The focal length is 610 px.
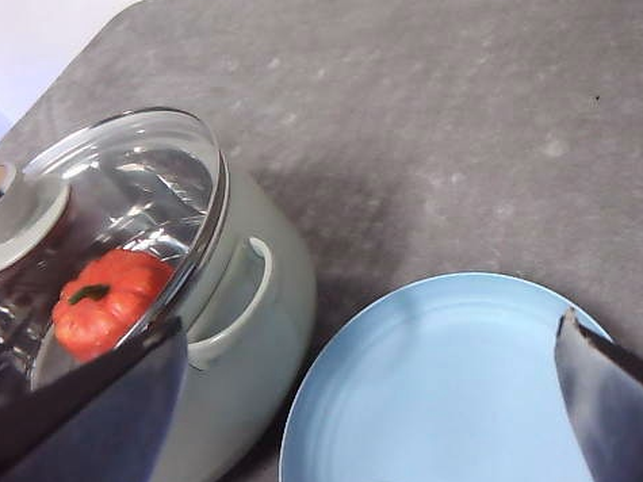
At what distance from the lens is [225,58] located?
2.466ft

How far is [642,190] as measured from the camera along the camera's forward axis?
382 millimetres

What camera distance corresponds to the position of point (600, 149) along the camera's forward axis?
416mm

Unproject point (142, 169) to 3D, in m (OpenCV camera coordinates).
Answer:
(-0.130, -0.053, 0.459)

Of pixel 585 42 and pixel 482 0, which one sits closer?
pixel 585 42

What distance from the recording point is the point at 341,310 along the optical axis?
1.436 ft

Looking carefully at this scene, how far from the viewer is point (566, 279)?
0.37 m

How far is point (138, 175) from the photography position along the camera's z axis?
1.523ft

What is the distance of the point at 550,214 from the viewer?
1.326ft

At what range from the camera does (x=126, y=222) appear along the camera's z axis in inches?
19.26

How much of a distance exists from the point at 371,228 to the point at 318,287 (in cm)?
6.2

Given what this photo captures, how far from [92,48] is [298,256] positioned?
72.7cm

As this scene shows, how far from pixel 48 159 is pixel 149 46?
48.3 centimetres

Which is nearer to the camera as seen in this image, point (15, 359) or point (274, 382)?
point (274, 382)

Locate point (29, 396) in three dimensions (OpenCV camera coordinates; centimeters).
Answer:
(-4.3, 2.3, 9.6)

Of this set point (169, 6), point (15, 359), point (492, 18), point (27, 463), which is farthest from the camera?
point (169, 6)

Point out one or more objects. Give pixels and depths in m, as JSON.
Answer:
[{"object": "pumpkin", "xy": [108, 302], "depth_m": 0.388}, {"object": "blue plate", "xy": [456, 405], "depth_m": 0.355}]

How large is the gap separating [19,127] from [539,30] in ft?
2.35
